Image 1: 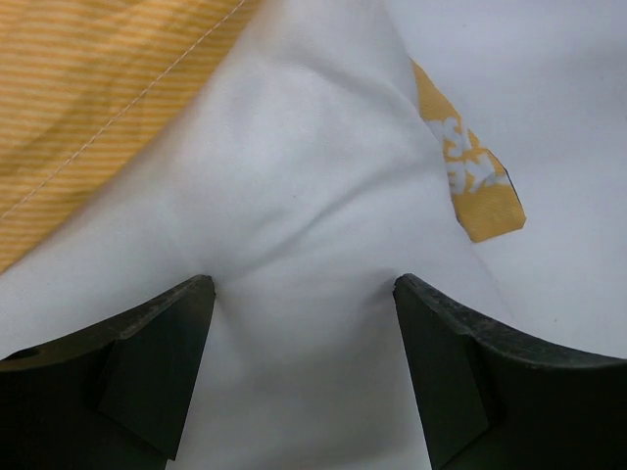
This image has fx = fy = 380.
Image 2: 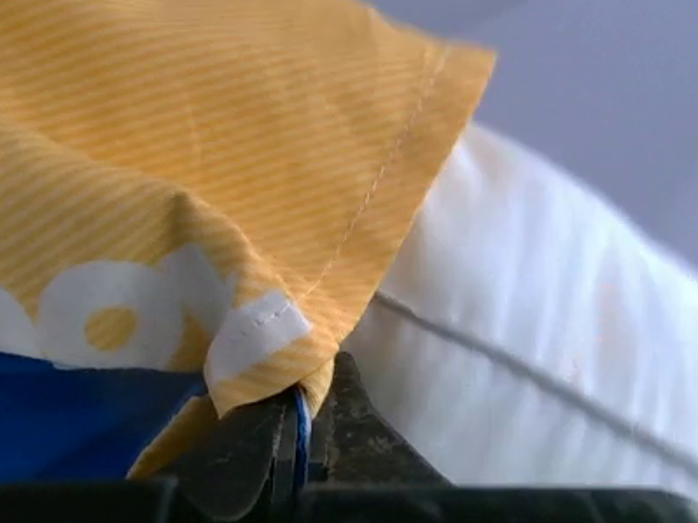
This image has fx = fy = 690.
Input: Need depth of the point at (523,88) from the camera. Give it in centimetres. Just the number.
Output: 91.8
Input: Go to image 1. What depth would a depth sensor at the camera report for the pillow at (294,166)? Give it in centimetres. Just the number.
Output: 14.7
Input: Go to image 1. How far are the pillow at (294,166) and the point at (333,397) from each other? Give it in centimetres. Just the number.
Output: 9.6
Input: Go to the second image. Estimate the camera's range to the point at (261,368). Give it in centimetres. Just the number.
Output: 11.8
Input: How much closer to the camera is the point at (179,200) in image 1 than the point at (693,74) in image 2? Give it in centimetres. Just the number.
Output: 73.6
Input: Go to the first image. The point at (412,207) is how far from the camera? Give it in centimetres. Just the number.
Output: 16.1
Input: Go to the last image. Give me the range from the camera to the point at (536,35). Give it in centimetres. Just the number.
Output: 91.7
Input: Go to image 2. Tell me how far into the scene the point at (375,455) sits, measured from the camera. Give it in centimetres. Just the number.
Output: 8.4
